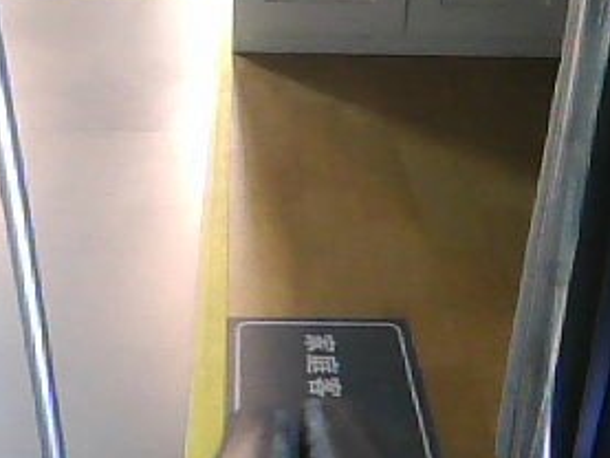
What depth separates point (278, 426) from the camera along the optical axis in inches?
4.87

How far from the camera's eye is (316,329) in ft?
5.78

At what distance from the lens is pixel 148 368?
1.69 m

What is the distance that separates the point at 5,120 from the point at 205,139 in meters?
1.25

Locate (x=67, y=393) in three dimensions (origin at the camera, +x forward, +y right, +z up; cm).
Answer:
(165.8, -36.3, -25.0)

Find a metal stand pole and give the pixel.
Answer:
(23, 276)

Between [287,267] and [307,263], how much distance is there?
0.124ft

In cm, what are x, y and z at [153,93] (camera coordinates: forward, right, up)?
(256.5, -36.3, 32.0)

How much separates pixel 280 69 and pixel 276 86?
0.403 feet

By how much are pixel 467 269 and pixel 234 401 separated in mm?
568

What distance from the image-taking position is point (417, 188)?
7.266ft

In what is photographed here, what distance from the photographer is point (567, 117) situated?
93.3cm

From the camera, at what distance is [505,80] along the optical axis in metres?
2.75

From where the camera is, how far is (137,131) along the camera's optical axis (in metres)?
2.38

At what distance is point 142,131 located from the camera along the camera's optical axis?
7.809 feet
